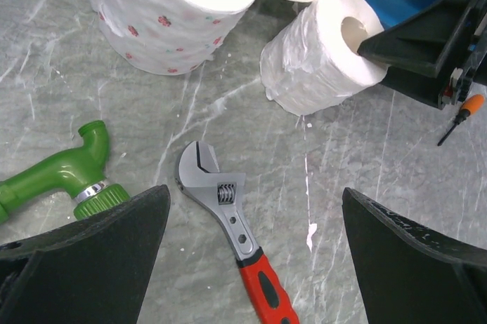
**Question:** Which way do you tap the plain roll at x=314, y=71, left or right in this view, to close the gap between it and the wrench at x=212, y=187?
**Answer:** left

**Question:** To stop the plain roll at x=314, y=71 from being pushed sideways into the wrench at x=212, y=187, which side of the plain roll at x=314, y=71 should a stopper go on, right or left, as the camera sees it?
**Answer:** left

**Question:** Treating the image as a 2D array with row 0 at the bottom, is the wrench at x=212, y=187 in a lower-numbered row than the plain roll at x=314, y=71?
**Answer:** yes

